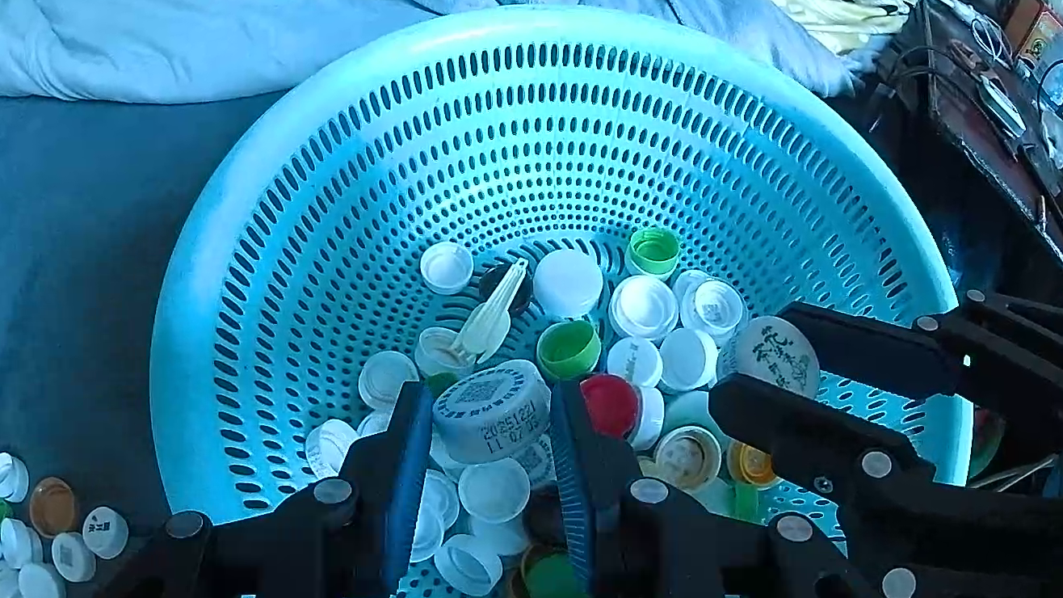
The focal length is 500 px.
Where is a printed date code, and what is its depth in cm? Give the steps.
Pixel: (490, 422)
Opposite edges: (486, 443), (537, 417)
Size in pixels = sqrt((537 - 486)**2 + (443 - 417)**2) = 57 px
Actual size ~ 1.4 cm
Depth = focal length * actual size / size in pixels = 500 * 1.4 / 57 = 12.3 cm
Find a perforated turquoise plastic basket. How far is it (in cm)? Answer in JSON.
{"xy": [355, 179], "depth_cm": 25.1}
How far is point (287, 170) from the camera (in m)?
0.213
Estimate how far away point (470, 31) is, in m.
0.247
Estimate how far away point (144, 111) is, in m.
0.394
